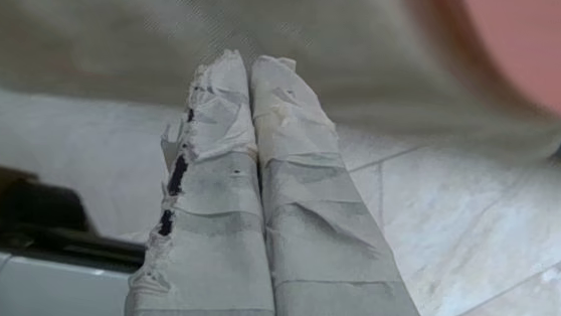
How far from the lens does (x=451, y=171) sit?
106.0cm

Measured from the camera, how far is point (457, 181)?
1.074m

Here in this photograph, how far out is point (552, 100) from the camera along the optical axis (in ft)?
0.848

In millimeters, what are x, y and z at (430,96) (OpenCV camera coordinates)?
(55, -24, 253)

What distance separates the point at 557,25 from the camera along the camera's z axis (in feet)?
0.896

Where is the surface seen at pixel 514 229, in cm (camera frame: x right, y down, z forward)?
(40.0, 12.3, 120.8)

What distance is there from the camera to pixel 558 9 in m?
0.273

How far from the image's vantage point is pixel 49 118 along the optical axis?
65.2 centimetres

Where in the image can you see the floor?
(555,271)

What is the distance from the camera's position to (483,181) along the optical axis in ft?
3.653

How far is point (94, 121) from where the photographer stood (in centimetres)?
68.2

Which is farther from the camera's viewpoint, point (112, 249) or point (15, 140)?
point (15, 140)

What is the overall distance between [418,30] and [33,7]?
126mm

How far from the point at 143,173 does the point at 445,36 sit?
0.555 metres

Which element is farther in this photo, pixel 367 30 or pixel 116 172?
pixel 116 172

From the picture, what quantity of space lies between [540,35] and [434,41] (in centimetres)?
6.0

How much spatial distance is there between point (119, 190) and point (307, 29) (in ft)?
1.823

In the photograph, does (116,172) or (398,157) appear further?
(398,157)
